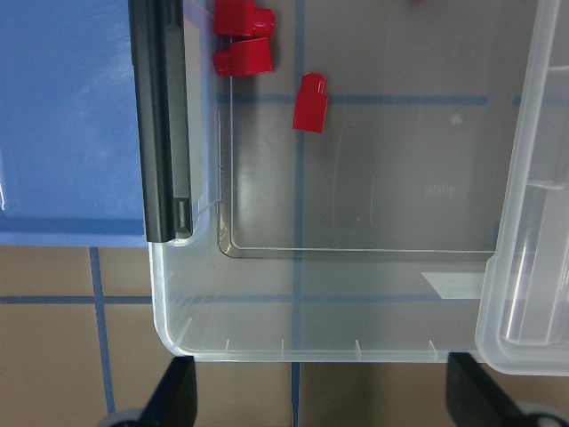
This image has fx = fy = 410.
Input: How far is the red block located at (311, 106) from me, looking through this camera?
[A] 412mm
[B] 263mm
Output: [A]
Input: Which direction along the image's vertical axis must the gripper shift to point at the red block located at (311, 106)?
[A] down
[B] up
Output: [B]
